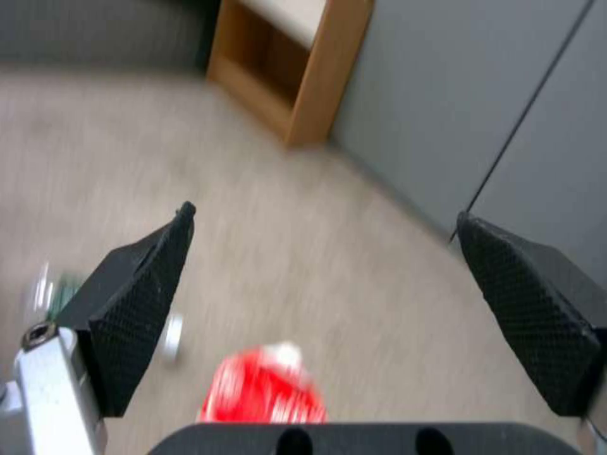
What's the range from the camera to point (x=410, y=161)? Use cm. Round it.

Approximately 105 cm.

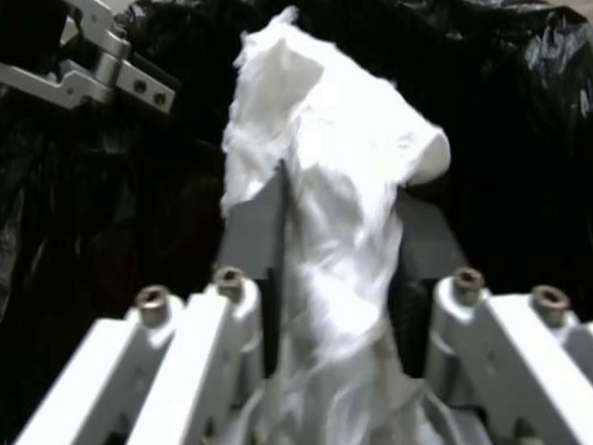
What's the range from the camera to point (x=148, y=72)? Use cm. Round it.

Approximately 18 cm.

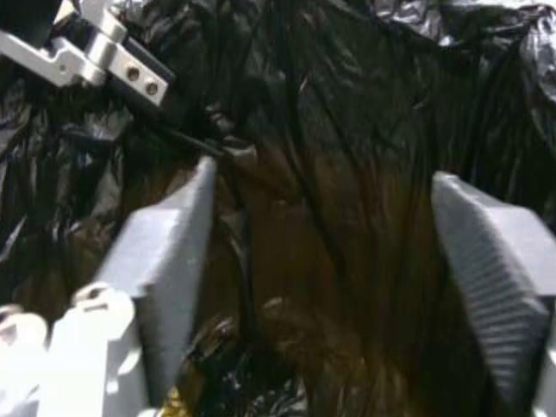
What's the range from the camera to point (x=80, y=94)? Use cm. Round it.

Approximately 20 cm.

